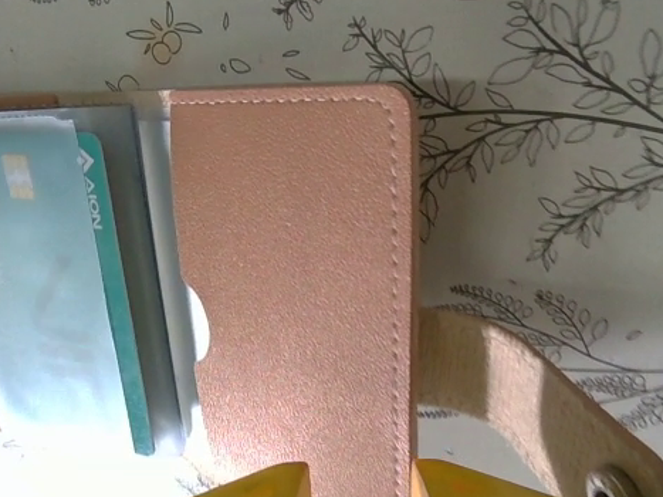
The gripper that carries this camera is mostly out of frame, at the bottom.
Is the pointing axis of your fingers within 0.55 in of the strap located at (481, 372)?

no

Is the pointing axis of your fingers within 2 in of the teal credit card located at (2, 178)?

no

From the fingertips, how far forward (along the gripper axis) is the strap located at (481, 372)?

2.3 cm

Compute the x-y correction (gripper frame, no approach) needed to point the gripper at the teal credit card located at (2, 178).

8.8 cm left / 3.6 cm up

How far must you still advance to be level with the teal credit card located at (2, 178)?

6.4 cm

